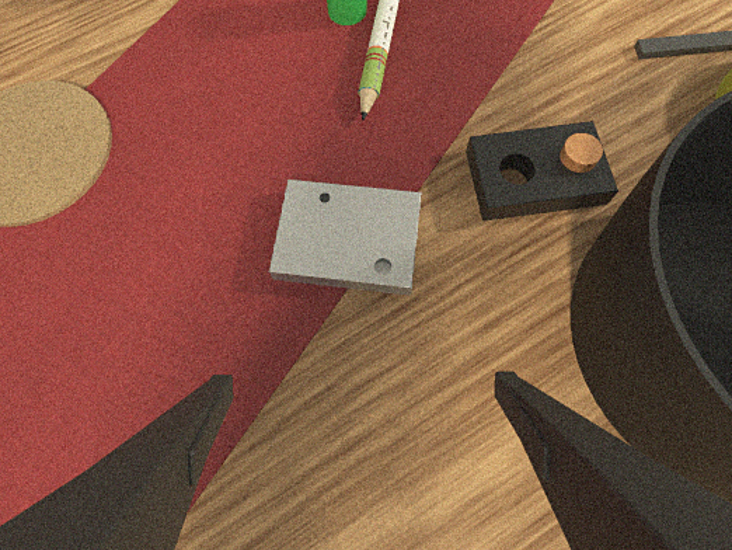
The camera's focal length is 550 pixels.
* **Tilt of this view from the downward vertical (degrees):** 19
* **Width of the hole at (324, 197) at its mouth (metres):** 0.006
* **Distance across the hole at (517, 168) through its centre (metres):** 0.020
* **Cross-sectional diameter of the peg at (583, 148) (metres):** 0.020
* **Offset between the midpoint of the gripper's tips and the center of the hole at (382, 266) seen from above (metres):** 0.078
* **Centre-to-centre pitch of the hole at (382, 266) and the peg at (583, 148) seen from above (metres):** 0.128
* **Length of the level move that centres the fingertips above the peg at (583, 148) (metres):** 0.185
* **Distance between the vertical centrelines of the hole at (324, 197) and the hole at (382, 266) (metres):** 0.052
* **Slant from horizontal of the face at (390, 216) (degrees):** 0
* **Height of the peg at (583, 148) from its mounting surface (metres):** 0.009
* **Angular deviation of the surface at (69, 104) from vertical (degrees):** 90
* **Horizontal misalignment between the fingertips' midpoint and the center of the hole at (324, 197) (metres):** 0.122
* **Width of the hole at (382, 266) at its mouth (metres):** 0.009
